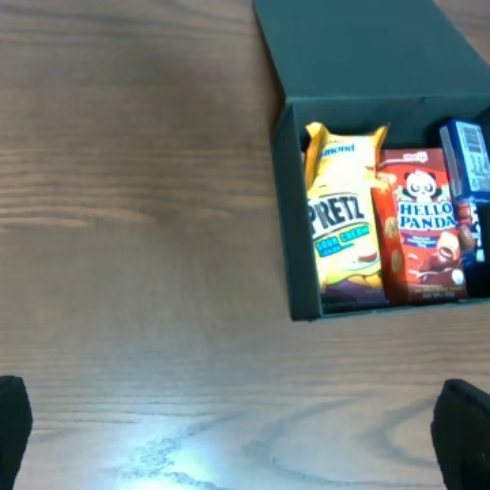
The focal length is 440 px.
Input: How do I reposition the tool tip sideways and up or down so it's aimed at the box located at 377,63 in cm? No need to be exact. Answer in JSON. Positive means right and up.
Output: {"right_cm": 14, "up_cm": 4}
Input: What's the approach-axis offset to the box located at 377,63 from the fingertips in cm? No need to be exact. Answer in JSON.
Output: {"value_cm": 37}
